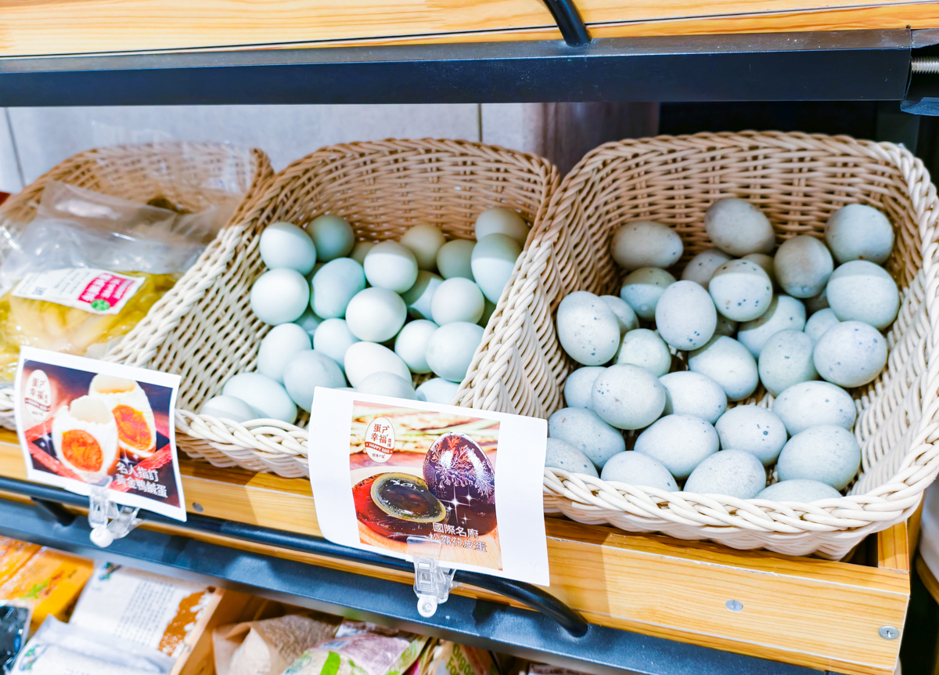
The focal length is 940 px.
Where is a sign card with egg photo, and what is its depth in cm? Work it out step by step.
Pixel: (430, 481)
Endpoints: (311, 442), (543, 519)
Size in the image = sqrt((543 - 311)^2 + (519 - 442)^2) = 244 px
True size: about 16.2 cm
Depth = focal length * true size / size in the image = 940 * 16.2 / 244 = 62.4 cm
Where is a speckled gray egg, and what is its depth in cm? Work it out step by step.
Pixel: (798, 491)
Endpoints: (757, 495), (840, 492)
Size in the image = sqrt((840 - 757)^2 + (495 - 492)^2) = 83 px
True size: about 5.9 cm
Depth = focal length * true size / size in the image = 940 * 5.9 / 83 = 66.8 cm
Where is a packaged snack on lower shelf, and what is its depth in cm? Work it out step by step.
Pixel: (142, 606)
Endpoints: (78, 601), (200, 614)
Size in the image = sqrt((200 - 78)^2 + (614 - 601)^2) = 123 px
True size: about 11.3 cm
Depth = focal length * true size / size in the image = 940 * 11.3 / 123 = 86.4 cm
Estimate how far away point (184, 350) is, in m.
0.82
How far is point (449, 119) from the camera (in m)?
1.21
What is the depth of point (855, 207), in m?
0.82
